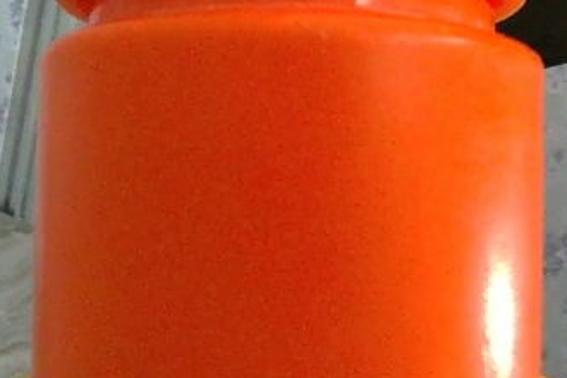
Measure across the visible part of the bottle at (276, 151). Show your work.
Actual span ≈ 4.6 cm
Opposite edges: (40, 148), (543, 155)
Span in the image = √((543 − 40)² + (155 − 148)²) = 503 px
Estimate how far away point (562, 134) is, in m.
0.628
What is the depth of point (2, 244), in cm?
70.2
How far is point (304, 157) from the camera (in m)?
0.051
